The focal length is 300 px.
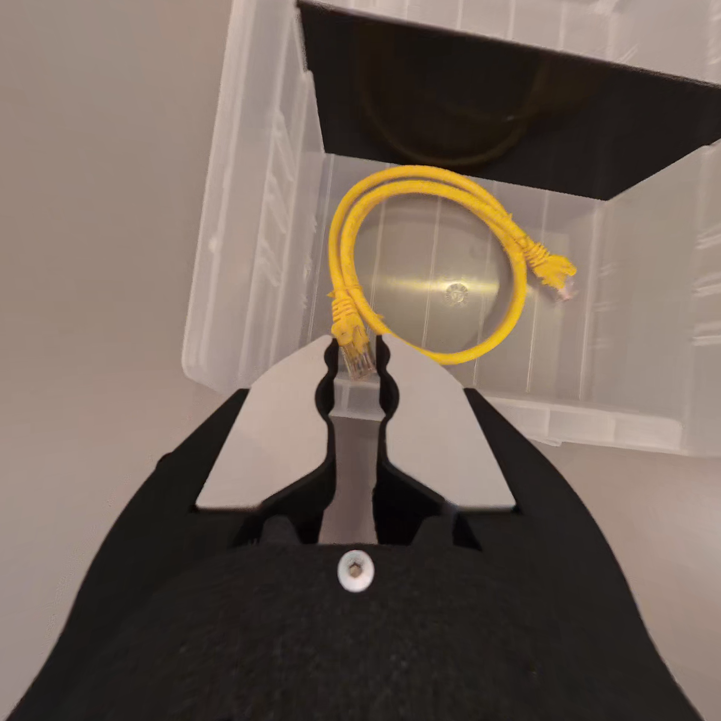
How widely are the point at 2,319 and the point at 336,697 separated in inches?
9.60

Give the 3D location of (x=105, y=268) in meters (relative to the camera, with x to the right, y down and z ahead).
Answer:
(-0.146, -0.053, 0.173)

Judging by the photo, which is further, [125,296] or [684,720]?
[125,296]

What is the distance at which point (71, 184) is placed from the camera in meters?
0.174

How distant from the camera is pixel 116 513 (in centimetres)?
16.8

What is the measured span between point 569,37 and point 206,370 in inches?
12.05

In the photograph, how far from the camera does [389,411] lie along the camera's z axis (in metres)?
0.102

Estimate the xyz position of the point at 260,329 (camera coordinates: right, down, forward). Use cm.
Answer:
(-4.0, -1.2, 12.0)

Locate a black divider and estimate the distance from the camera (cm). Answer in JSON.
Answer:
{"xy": [487, 97], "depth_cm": 13.8}

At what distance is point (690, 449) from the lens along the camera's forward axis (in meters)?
0.140

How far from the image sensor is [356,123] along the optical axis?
0.522 ft

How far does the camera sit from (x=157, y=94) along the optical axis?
0.179 meters

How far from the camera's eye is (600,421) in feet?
0.459

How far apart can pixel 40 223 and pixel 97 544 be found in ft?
0.600

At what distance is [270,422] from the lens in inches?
3.21

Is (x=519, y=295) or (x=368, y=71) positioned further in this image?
(x=519, y=295)

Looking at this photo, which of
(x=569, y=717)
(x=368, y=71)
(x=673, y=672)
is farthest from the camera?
(x=673, y=672)
